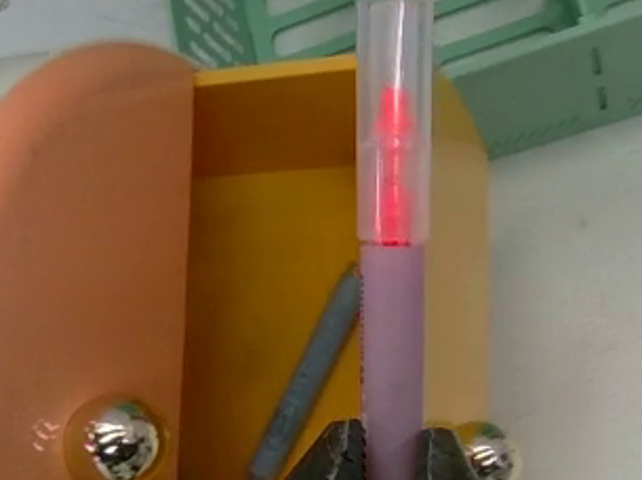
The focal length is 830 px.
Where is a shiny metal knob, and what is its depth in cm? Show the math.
Position in the image: (114, 434)
Edge pixels: (64, 444), (165, 444)
Span in the image = 165 - 64 = 101 px
Real span ≈ 2.2 cm
Distance from the camera = focal length · real span / span in the image = 830 · 2.2 / 101 = 18.1 cm
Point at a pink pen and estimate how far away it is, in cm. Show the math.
Position in the image: (390, 38)
Edge pixels: (363, 342), (422, 342)
Span in the image = 422 - 363 = 59 px
Real span ≈ 1.0 cm
Distance from the camera = focal length · real span / span in the image = 830 · 1.0 / 59 = 14.1 cm
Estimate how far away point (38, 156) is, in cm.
17.9
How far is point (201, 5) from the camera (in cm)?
38.1
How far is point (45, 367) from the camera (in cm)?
17.8
